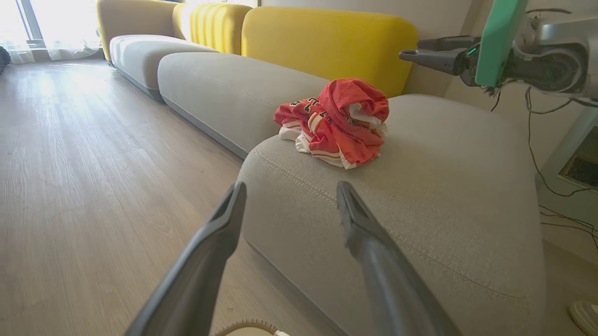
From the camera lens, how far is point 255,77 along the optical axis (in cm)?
98.9

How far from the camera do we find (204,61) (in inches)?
47.67

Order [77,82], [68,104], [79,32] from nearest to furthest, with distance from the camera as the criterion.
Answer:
[68,104], [77,82], [79,32]

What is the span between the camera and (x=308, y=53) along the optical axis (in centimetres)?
130.0

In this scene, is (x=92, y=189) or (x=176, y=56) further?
(x=176, y=56)

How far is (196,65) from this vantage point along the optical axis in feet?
3.797

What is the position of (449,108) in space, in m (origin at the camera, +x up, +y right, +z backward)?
(0.219, 0.620, -0.918)

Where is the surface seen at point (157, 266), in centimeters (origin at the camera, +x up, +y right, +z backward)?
(-28.1, -37.2, -59.9)

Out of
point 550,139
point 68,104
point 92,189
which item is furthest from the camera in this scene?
point 68,104

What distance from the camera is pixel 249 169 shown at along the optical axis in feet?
1.684

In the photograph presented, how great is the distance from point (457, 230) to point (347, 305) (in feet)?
0.732

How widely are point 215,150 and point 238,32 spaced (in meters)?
1.079

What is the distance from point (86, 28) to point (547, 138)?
4432mm

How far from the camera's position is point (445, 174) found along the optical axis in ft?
1.425

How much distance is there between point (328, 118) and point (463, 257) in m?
0.297

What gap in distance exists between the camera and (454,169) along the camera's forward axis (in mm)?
453

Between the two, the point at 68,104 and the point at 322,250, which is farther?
the point at 68,104

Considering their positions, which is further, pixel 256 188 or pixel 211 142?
pixel 211 142

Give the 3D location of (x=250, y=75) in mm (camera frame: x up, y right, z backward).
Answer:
(381, -208, -1012)

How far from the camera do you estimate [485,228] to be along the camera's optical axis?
0.334 metres

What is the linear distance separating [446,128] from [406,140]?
228 mm

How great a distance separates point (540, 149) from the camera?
3.675 feet

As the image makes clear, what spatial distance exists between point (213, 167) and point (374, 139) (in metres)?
0.788
